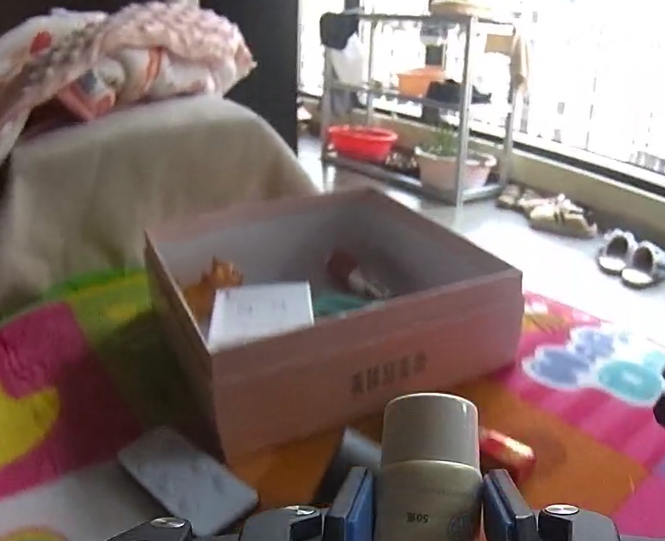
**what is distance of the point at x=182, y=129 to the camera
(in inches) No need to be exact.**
21 inches.

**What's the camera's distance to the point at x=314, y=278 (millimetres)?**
499 millimetres.

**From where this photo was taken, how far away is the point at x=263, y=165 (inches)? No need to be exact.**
23 inches.

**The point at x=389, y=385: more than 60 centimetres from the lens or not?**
Nope.

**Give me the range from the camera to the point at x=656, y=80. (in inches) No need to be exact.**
82 inches.

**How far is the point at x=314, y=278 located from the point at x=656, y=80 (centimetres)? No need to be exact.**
219 centimetres.

